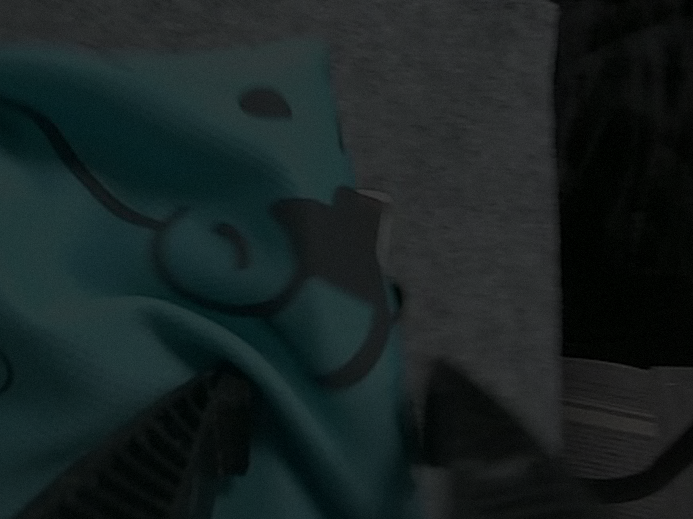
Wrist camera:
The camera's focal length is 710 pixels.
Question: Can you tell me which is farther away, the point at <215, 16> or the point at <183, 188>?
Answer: point at <215, 16>

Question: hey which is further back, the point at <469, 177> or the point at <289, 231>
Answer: point at <469, 177>

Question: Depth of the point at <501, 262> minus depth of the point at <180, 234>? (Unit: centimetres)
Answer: 9.3

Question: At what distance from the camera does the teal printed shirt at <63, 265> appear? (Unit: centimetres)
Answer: 14.5

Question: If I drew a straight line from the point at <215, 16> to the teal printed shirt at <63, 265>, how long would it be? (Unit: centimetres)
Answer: 16.6

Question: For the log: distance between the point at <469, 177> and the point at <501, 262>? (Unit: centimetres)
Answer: 3.5

